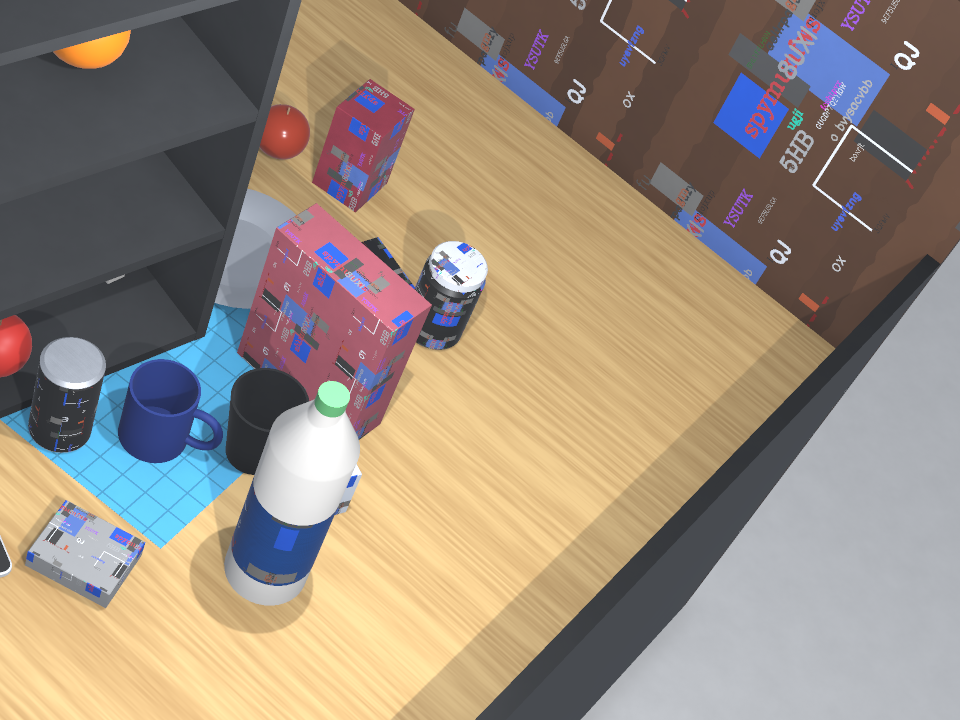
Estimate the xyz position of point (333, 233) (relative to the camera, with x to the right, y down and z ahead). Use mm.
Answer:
(-155, -134, 1884)

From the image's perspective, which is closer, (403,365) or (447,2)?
(403,365)

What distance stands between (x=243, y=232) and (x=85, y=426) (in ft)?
1.25

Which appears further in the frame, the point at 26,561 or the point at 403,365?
the point at 403,365

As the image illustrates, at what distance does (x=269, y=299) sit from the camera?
1.94 meters

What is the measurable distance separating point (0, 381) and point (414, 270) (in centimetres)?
53.8

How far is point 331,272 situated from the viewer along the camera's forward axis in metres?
1.85

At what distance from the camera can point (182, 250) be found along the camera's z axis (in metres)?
1.86

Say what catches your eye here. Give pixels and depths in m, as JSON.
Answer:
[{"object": "can", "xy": [66, 394], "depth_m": 1.794}, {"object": "box", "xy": [85, 553], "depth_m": 1.781}]

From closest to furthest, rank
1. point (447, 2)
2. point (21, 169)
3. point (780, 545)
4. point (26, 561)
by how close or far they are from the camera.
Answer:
point (21, 169) < point (26, 561) < point (447, 2) < point (780, 545)

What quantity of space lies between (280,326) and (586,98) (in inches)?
25.13

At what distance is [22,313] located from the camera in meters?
1.96

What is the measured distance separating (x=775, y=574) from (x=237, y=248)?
1192 millimetres

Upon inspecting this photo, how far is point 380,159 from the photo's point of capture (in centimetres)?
216.9

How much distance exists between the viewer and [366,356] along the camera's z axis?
1.87m

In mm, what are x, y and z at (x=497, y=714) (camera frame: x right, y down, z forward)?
(16, 317, 1593)

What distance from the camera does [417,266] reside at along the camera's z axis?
7.197 feet

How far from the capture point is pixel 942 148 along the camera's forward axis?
2.08 metres
